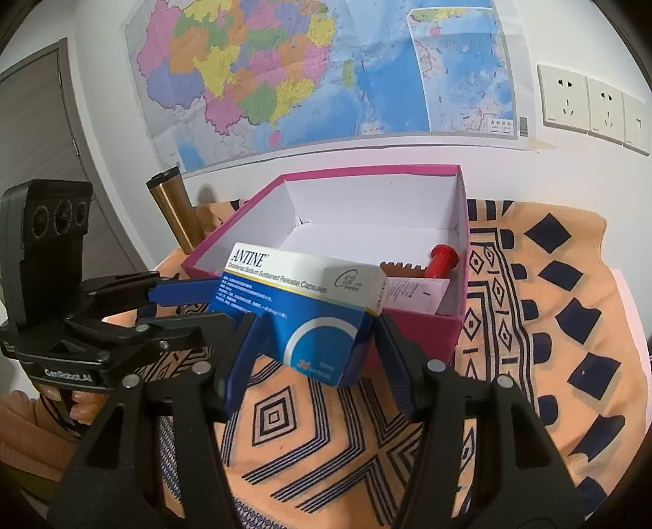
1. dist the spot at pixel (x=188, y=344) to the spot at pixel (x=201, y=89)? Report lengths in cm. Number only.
55.0
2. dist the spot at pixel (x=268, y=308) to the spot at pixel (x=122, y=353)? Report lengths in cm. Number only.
8.1
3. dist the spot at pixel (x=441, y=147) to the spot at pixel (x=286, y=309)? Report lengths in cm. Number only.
31.9
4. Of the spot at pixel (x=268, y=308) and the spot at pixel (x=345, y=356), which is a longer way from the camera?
spot at pixel (x=268, y=308)
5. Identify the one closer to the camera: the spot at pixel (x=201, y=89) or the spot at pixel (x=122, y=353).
spot at pixel (x=122, y=353)
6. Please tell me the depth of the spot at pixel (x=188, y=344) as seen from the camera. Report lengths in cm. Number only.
10.7
